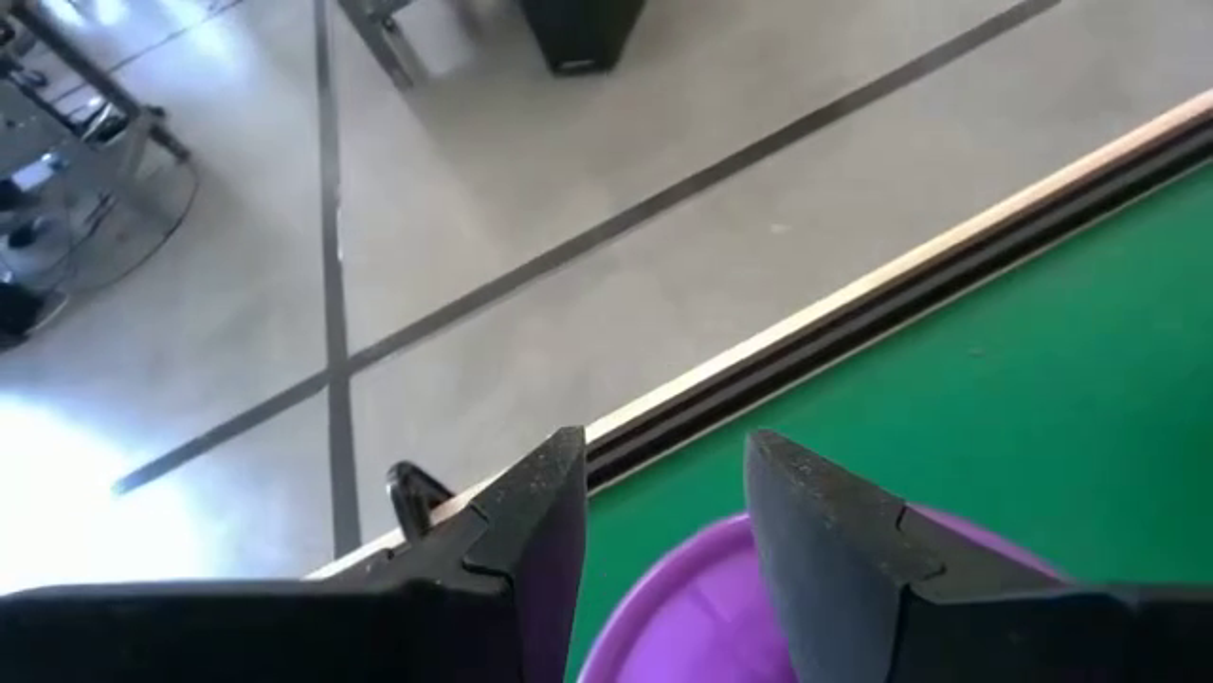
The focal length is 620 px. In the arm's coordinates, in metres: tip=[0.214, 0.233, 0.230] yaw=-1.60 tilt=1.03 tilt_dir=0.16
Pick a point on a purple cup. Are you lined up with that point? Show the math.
Purple cup: at (717, 611)
Where the gripper would land if it went straight down: (784, 678)
Offset right in the image ≈ -0.015 m
Offset up in the image ≈ 0.009 m
Image right, in the arm's axes = (cos(yaw), sin(yaw)) = (cos(-1.60), sin(-1.60)) = (-0.029, -1.000)
Image up, in the arm's axes = (-sin(yaw), cos(yaw)) = (1.000, -0.029)
Move = offset right × image right + offset up × image up = -0.015 × (-0.029, -1.000) + 0.009 × (1.000, -0.029) = (0.009, 0.015) m
Goal = tip + move = (0.214, 0.233) + (0.009, 0.015) = (0.223, 0.248) m
Length of the move = √(0.009² + 0.015²) = 0.017 m
Lined up (within 0.02 m)? 0.017 < 0.02, so yes
